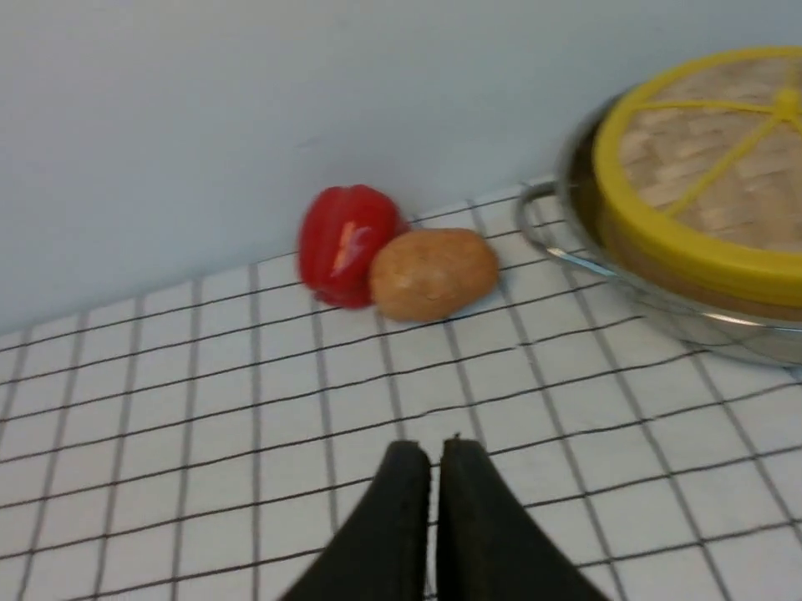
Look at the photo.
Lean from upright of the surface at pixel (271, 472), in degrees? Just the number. 90
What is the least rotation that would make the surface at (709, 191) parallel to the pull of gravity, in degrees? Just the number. 79
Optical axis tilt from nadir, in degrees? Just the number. 46
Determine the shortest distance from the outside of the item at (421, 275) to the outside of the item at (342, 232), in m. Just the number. 0.012
